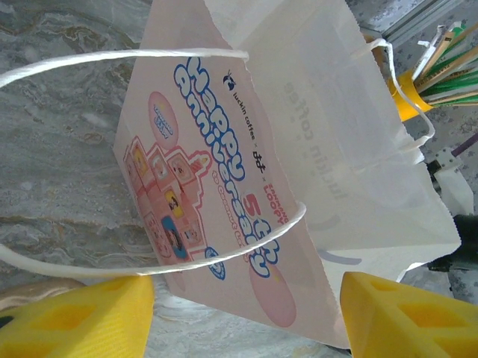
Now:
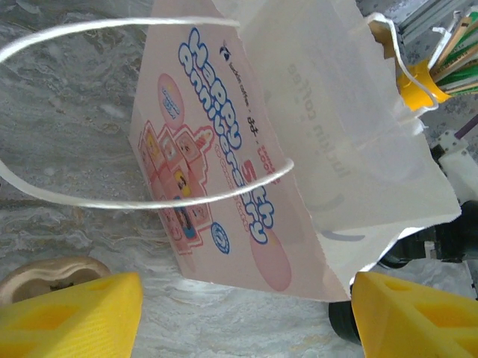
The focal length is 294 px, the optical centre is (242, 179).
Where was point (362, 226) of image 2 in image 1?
[360, 251]
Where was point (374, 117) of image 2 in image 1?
[375, 143]
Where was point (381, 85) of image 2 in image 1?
[383, 112]
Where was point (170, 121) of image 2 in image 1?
[162, 141]
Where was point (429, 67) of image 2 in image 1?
[413, 78]
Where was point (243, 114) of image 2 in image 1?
[247, 147]
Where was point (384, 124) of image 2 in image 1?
[385, 151]
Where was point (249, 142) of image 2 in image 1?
[254, 176]
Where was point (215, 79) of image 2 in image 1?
[216, 106]
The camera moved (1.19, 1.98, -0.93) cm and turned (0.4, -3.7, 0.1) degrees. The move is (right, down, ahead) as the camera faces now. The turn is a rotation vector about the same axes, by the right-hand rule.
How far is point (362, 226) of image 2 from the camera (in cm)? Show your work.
Same point in image 1: (360, 251)
Lens distortion: small
With the camera's turn undone = (360, 251) rotated by (-0.4, 3.7, -0.1) degrees = (383, 255)
Disparity in y = 255 - 226 = 29 px
Pixels from centre = 255 - 179 = 76 px
Depth = (focal length * move down - pixels from centre * move ahead) / disparity = (294 * 1.98 - 76 * (-0.93)) / 29 = (582.12 - (-70.68)) / 29 = 652.8 / 29 = 22.5 cm
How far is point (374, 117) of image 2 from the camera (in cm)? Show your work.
Same point in image 1: (375, 143)
Lens distortion: small
With the camera's turn undone = (375, 143) rotated by (-0.4, 3.7, -0.1) degrees = (398, 144)
Disparity in y = 144 - 117 = 27 px
Pixels from centre = 144 - 179 = -35 px
Depth = (focal length * move down - pixels from centre * move ahead) / disparity = (294 * 1.98 - (-35) * (-0.93)) / 27 = (582.12 - 32.55) / 27 = 549.57 / 27 = 20.4 cm
